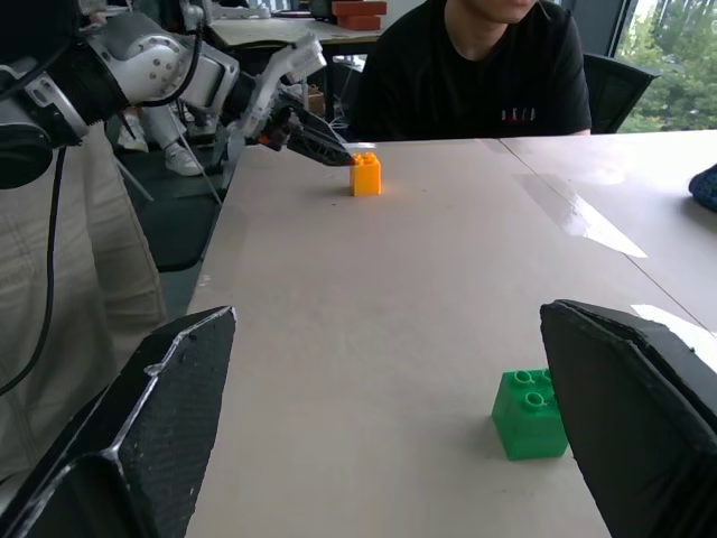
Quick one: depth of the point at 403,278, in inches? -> 14.2 in, roughly.
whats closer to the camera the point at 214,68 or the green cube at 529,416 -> Closer: the green cube at 529,416
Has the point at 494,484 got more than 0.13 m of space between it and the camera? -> Yes
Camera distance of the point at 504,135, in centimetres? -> Approximately 82.5 cm.
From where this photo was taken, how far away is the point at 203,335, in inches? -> It's 3.3 in away.
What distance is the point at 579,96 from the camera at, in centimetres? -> Estimated at 77.3 cm.
